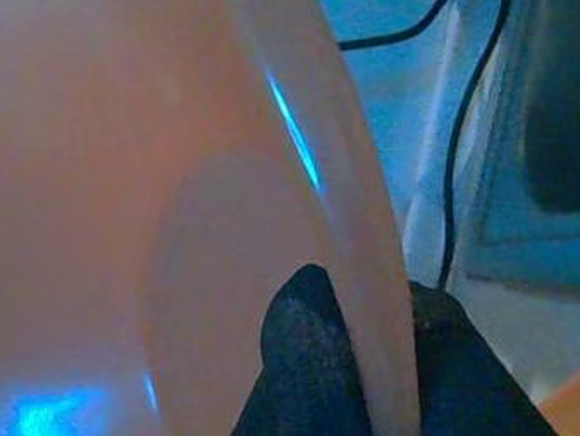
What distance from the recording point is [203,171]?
15.2 cm

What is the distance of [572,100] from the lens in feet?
1.370

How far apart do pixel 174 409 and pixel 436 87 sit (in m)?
0.388

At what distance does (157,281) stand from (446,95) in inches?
14.96

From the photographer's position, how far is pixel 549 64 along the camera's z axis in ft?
1.396

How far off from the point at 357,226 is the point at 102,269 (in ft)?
0.446

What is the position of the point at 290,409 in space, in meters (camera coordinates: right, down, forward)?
(0.000, 0.018, 0.063)

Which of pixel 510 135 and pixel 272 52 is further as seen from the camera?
pixel 510 135

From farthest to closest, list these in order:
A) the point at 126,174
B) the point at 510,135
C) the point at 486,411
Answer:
1. the point at 510,135
2. the point at 126,174
3. the point at 486,411

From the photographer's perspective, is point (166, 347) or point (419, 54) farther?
point (419, 54)

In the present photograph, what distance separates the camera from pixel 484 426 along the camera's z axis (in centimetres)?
5.9

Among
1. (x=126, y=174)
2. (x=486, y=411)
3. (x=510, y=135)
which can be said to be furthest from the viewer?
(x=510, y=135)

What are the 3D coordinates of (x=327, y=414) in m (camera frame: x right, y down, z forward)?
(0.003, 0.018, 0.062)

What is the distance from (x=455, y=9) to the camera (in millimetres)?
510

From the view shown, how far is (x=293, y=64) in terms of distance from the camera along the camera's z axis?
0.066 metres

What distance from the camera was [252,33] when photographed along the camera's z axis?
6.7cm

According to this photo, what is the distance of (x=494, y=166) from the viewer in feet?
1.401

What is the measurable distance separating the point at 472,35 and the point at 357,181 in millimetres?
478

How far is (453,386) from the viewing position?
6.3 centimetres

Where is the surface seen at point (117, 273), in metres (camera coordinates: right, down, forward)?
(-0.046, 0.015, 0.187)

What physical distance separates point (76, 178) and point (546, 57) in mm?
337

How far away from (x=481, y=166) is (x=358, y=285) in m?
0.397

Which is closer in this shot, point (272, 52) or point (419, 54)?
point (272, 52)
